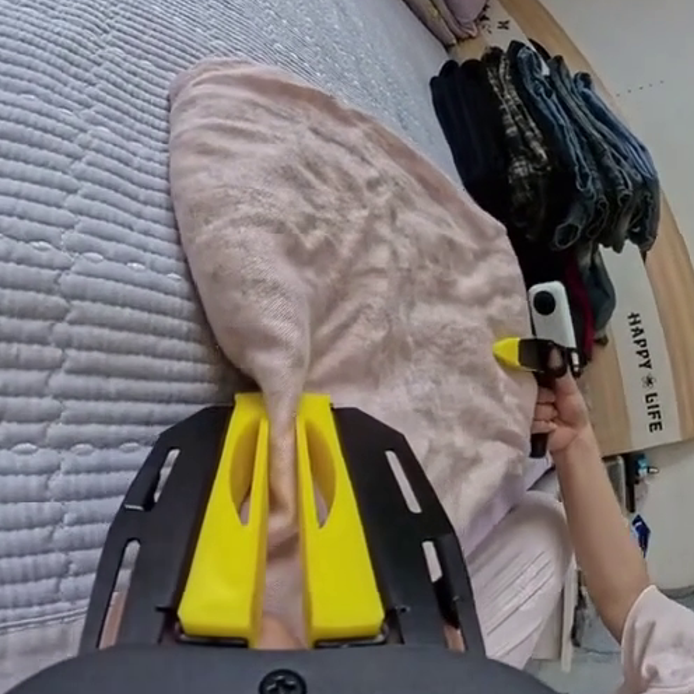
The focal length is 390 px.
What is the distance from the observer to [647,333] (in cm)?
125.4

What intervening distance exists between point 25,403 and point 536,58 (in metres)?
1.25

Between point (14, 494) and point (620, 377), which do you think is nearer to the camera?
point (14, 494)

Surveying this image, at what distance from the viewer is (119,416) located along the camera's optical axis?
14.9 centimetres

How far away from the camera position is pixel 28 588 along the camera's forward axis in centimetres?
9.8

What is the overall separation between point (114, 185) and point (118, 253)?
0.04 meters

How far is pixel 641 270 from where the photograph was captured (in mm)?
1257

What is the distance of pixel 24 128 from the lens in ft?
0.43

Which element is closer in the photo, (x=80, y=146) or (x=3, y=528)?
(x=3, y=528)

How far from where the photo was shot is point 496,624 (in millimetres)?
495

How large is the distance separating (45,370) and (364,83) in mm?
629

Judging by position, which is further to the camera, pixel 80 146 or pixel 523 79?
pixel 523 79

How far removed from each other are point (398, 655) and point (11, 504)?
142mm

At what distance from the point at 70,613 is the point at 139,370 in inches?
4.29

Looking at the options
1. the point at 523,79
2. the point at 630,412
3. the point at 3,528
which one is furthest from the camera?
the point at 630,412

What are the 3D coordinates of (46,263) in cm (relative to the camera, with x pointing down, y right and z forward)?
(-3.7, -12.2, 13.2)

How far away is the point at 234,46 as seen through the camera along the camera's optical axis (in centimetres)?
29.5

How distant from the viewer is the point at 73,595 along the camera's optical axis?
0.11 metres

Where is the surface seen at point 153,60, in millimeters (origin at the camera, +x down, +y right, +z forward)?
(-201, -124, 212)

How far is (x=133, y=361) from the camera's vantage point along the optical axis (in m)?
0.16

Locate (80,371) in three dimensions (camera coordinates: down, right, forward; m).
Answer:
(0.008, -0.108, 0.138)

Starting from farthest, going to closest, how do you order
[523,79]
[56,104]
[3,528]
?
[523,79]
[56,104]
[3,528]

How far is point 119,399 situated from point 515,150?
3.275ft
